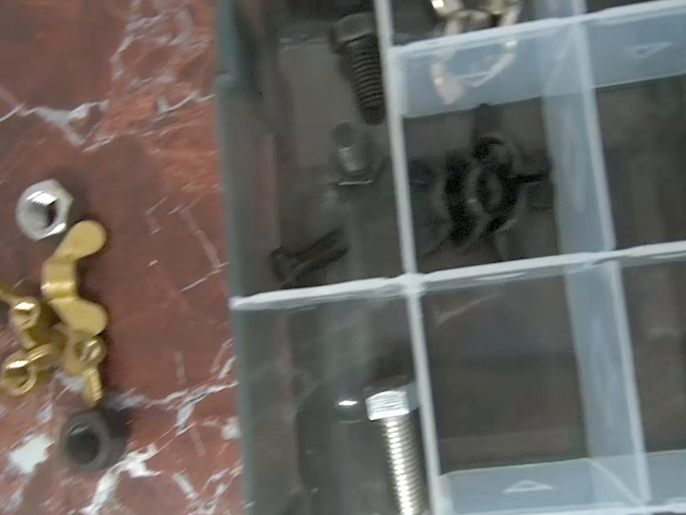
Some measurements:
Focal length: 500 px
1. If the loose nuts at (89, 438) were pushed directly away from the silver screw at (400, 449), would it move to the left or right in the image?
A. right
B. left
B
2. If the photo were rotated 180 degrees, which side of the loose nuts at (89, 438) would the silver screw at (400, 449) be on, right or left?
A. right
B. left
B
